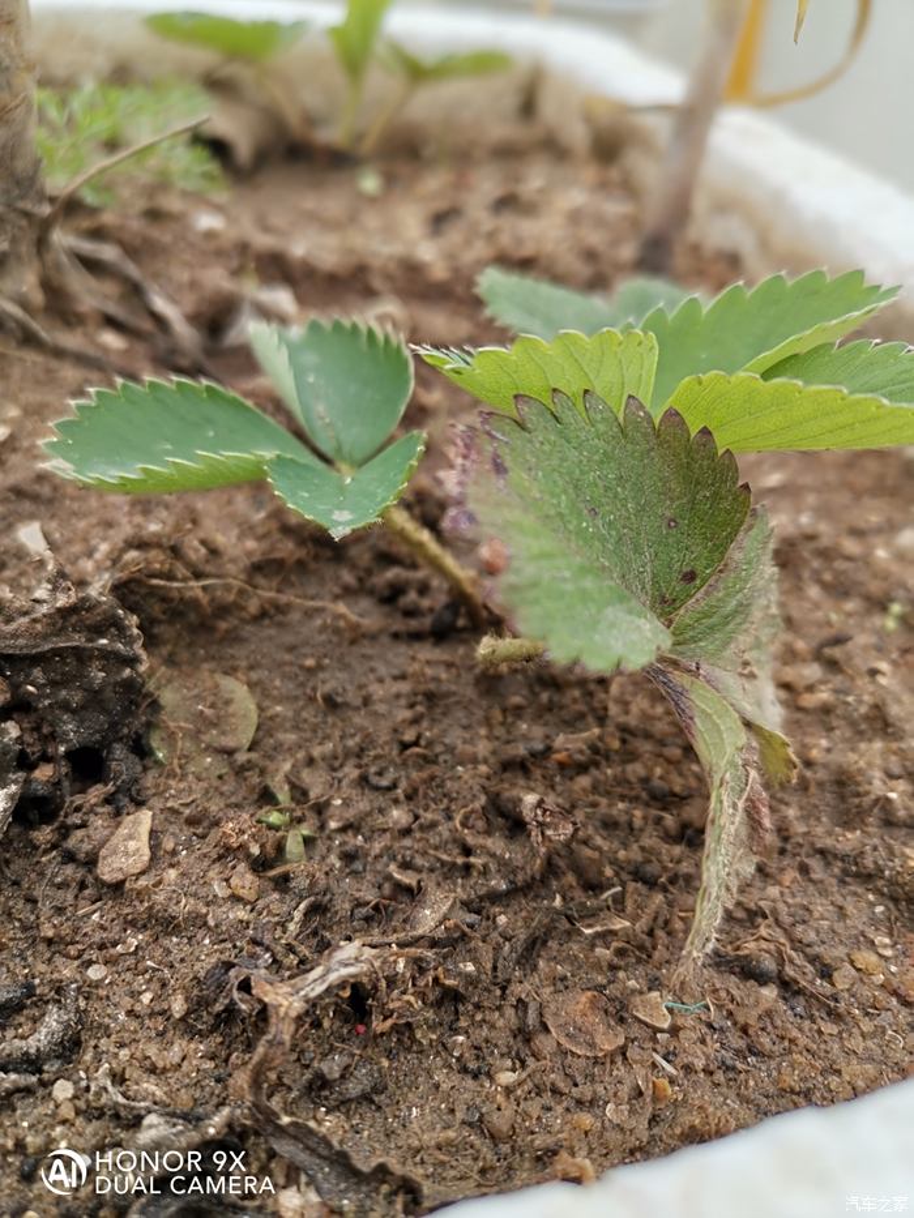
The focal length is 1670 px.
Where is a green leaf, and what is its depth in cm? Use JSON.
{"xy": [603, 524], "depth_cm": 21.1}
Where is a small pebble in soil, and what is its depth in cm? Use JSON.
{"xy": [127, 849], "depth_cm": 22.2}
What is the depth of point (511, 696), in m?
0.249
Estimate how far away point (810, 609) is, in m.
0.275
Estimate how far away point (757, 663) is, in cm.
22.4
